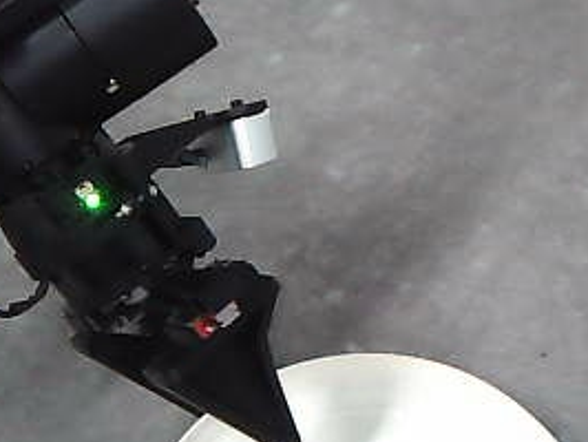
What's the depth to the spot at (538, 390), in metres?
I'd estimate 0.494 metres.
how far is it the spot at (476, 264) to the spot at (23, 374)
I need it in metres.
They're about 0.261 metres apart.
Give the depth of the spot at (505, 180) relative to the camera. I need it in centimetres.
It's roughly 60.7 centimetres from the lens.
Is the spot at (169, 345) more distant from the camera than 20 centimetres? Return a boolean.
True
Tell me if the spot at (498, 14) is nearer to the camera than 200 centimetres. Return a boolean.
True
